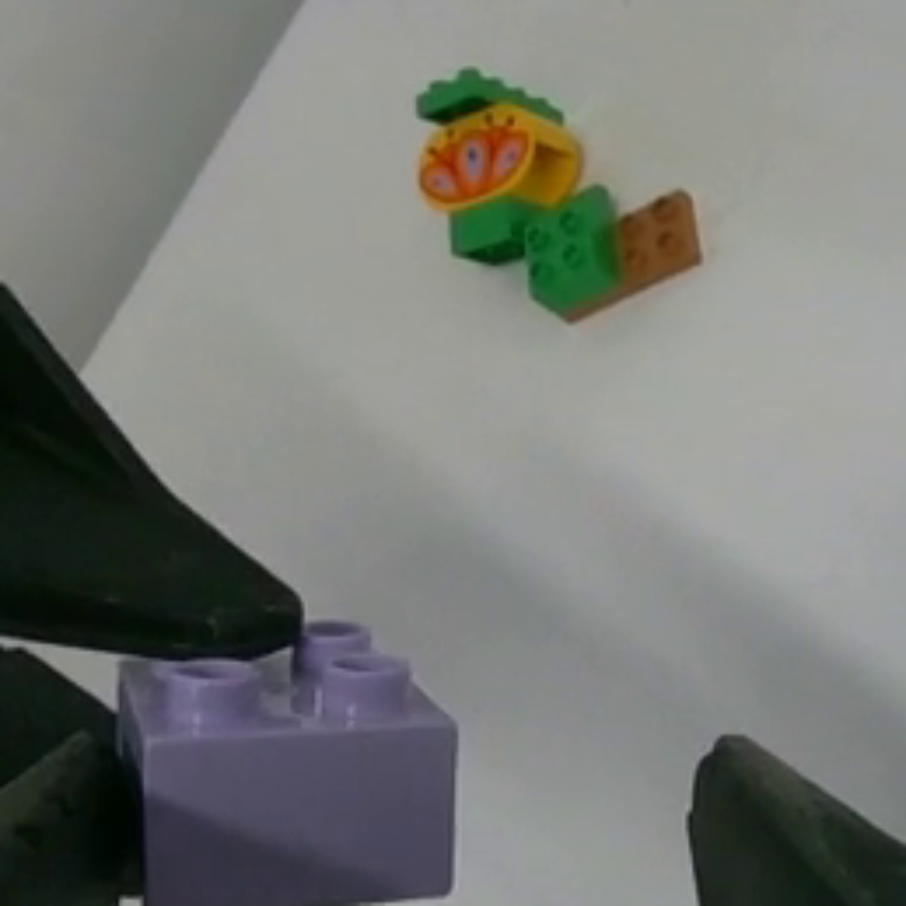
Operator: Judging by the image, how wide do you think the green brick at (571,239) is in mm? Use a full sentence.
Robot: Edge to edge, the green brick at (571,239) spans 36mm.
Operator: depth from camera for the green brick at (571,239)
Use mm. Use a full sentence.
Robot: The camera is separated from the green brick at (571,239) by 543mm.
